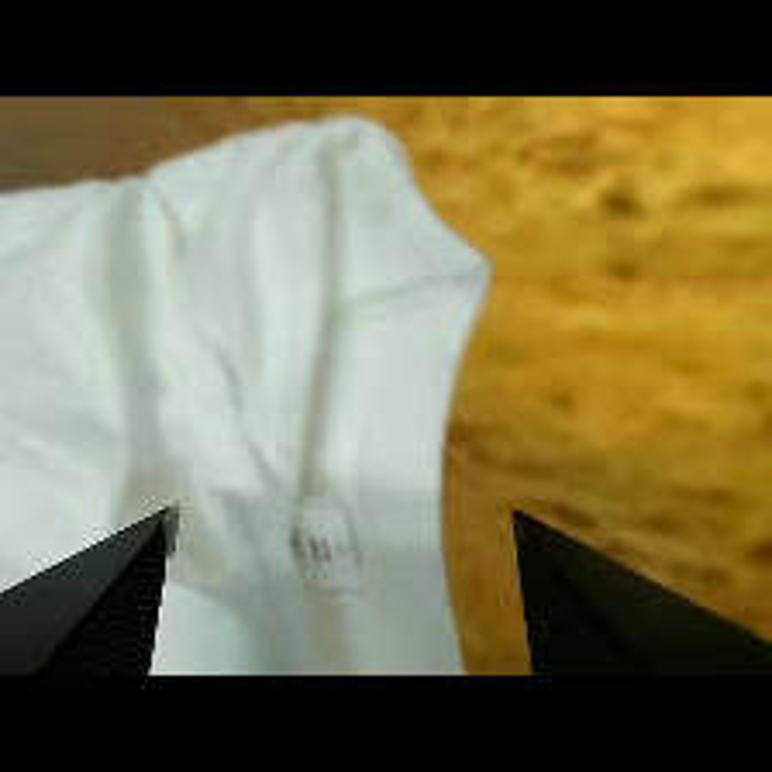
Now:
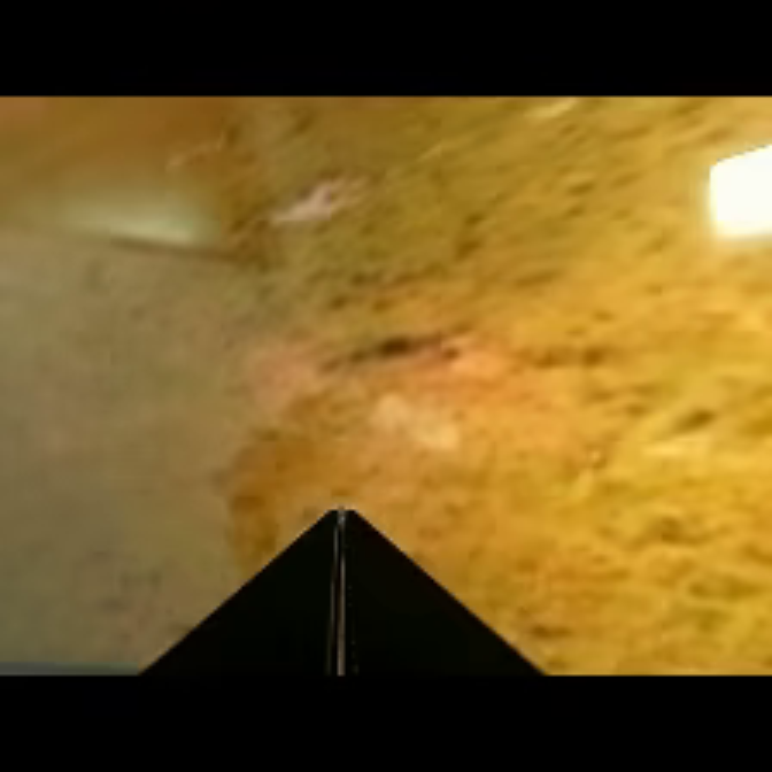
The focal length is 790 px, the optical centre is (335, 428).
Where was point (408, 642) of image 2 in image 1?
on the gripper
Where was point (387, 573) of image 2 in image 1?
on the gripper
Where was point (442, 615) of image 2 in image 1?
on the gripper
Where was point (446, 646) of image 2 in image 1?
on the gripper
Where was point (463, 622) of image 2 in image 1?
on the gripper
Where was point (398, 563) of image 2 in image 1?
on the gripper
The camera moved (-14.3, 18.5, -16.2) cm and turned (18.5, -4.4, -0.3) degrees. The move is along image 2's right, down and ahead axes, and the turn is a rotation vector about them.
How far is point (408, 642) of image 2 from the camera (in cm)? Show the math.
Same point in image 1: it moves with the camera, so can't triangulate
Estimated depth ≈ 13.5 cm
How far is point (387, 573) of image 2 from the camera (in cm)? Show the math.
Same point in image 1: it moves with the camera, so can't triangulate
Estimated depth ≈ 16.4 cm
